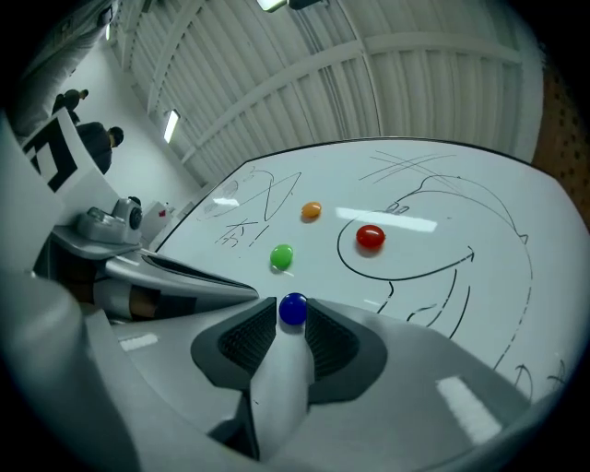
Input: Range to the point at (x=288, y=261)?
A. 7.9 centimeters B. 15.0 centimeters
Output: B. 15.0 centimeters
Input: If I'm looking through this camera, how far away is the point at (x=200, y=184)?
A. 314.0 centimeters B. 489.0 centimeters C. 761.6 centimeters
Output: A. 314.0 centimeters
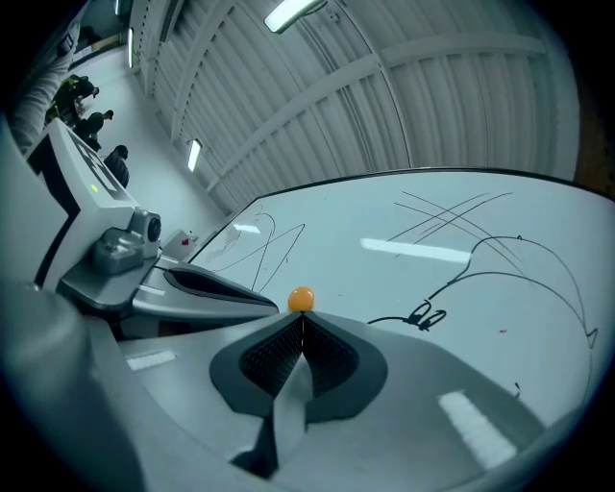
Input: Range to the point at (x=320, y=207)?
A. 40.2 centimeters B. 28.3 centimeters
Output: B. 28.3 centimeters
Input: If I'm looking through this camera, how far away is the point at (x=243, y=244)?
A. 15.2 centimeters B. 65.3 centimeters C. 31.5 centimeters D. 7.4 centimeters
Output: C. 31.5 centimeters
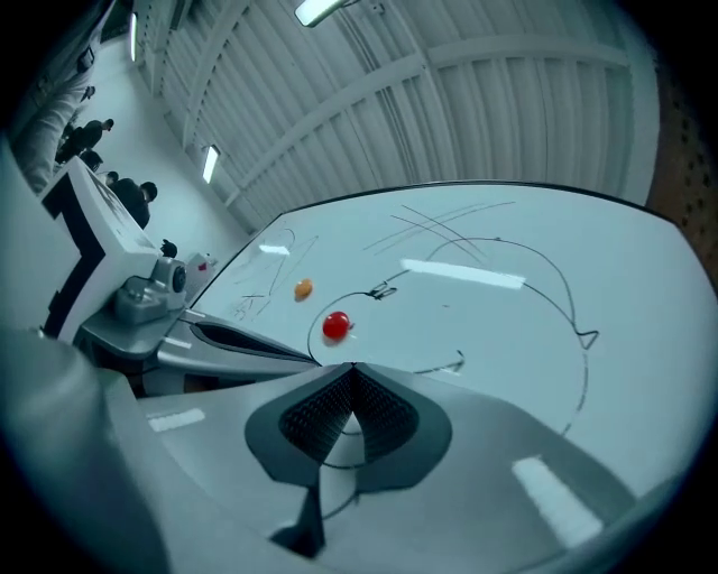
Input: Range to the point at (x=481, y=323)?
A. 29.6 centimeters B. 18.5 centimeters C. 47.2 centimeters D. 11.6 centimeters
Output: D. 11.6 centimeters
Input: If I'm looking through this camera, how far away is the point at (x=453, y=294)?
A. 96.8 centimeters B. 14.3 centimeters C. 27.1 centimeters D. 51.2 centimeters
Output: B. 14.3 centimeters
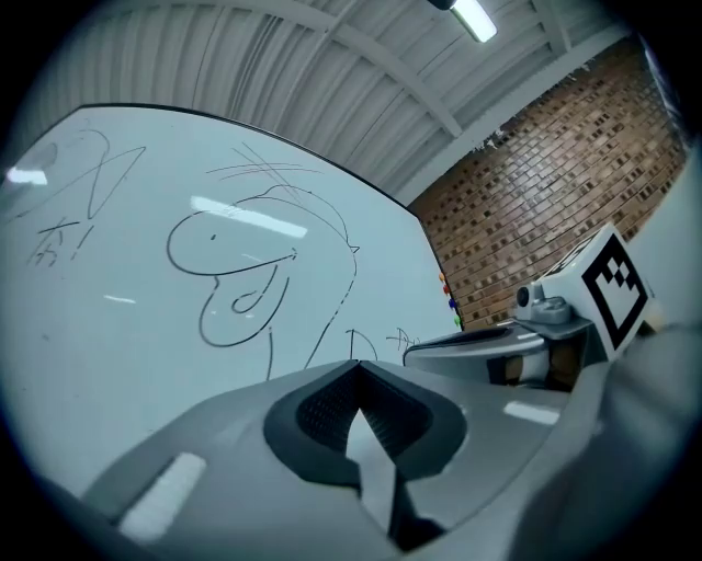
Input: Range to the point at (x=388, y=309)?
A. 27.9 centimeters B. 17.9 centimeters
Output: A. 27.9 centimeters
Input: If I'm looking through this camera, how far away is the point at (x=206, y=365)?
A. 5.4 centimeters B. 10.4 centimeters
Output: B. 10.4 centimeters
